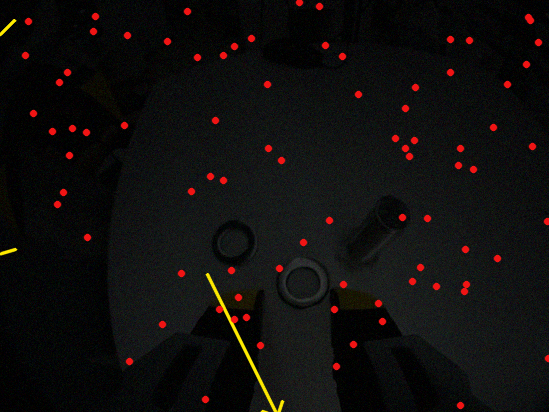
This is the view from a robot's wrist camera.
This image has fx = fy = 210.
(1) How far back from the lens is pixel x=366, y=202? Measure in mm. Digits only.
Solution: 156
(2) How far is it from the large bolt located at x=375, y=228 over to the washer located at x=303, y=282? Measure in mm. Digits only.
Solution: 69
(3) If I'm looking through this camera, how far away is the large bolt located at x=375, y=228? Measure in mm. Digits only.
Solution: 85
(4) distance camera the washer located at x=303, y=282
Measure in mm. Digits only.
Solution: 134
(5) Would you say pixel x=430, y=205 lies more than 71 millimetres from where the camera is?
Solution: yes
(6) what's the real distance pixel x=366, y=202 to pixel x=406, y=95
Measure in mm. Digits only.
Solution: 204
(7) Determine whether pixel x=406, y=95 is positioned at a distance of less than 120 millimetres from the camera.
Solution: no
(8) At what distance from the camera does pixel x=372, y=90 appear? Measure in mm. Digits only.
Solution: 228
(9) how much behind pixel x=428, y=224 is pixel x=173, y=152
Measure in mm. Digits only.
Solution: 70
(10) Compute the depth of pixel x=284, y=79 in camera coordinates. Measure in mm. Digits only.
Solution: 254
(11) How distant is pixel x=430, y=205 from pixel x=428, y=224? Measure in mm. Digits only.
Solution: 20
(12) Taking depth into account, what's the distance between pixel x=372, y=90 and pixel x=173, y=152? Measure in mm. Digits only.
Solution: 265
